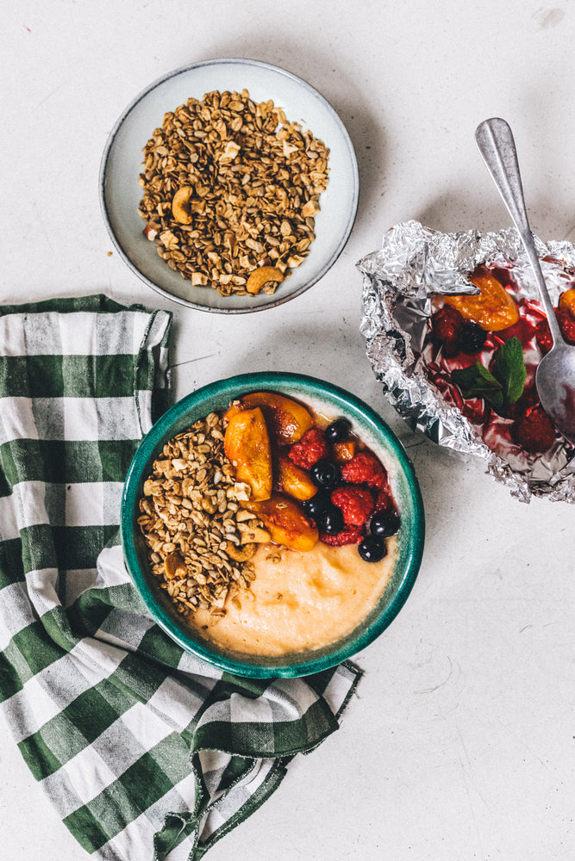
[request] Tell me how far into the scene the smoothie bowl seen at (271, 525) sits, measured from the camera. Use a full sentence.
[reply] The z-distance from the camera to the smoothie bowl seen at (271, 525) is 0.520 m.
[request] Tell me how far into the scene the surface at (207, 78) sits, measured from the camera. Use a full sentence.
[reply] The z-distance from the camera to the surface at (207, 78) is 0.550 m.
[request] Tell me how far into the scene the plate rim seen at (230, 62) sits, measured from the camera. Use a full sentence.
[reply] The z-distance from the camera to the plate rim seen at (230, 62) is 0.543 m.
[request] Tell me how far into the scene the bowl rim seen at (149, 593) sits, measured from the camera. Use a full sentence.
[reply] The z-distance from the camera to the bowl rim seen at (149, 593) is 0.523 m.
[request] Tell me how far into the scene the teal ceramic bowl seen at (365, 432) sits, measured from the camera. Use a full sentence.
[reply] The z-distance from the camera to the teal ceramic bowl seen at (365, 432) is 0.537 m.
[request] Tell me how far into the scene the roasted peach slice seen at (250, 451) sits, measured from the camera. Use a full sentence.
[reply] The z-distance from the camera to the roasted peach slice seen at (250, 451) is 0.515 m.
